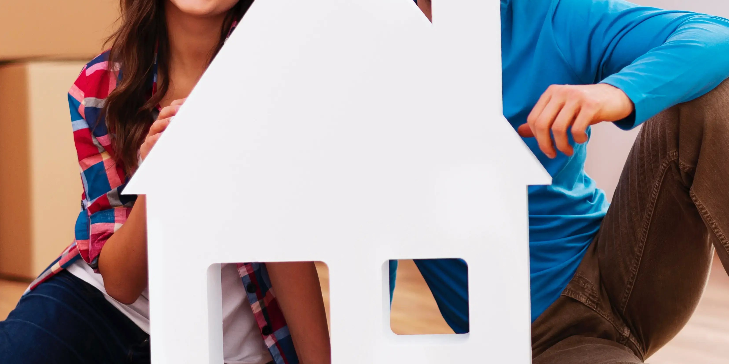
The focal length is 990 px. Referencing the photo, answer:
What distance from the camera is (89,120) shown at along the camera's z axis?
118 cm

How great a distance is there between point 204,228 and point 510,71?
547 mm

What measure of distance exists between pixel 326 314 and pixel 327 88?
2.72ft

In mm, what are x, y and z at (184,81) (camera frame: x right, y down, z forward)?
(-218, -122, 1219)

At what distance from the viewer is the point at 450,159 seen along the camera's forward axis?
0.79 metres

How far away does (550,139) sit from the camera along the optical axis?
0.91 meters

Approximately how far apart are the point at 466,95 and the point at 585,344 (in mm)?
503

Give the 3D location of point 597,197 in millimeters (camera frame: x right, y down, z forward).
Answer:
(317, 22, 1332)

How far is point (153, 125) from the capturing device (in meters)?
0.95

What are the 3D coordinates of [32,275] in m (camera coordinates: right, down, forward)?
(-0.89, 0.25, 2.75)

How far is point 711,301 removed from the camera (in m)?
2.11

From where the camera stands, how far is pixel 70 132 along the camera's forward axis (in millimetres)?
2748

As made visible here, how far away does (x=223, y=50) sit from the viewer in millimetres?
811

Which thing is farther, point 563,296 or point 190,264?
point 563,296

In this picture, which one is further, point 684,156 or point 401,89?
point 684,156

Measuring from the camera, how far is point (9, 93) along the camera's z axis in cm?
279

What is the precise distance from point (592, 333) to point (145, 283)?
0.54m

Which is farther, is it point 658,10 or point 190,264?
point 658,10

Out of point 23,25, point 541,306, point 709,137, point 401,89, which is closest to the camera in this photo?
point 401,89

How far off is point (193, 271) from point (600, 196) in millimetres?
706

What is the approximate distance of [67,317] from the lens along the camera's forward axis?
120 cm

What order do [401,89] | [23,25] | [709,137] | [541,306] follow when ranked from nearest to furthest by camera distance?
[401,89] → [709,137] → [541,306] → [23,25]

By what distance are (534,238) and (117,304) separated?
513 millimetres
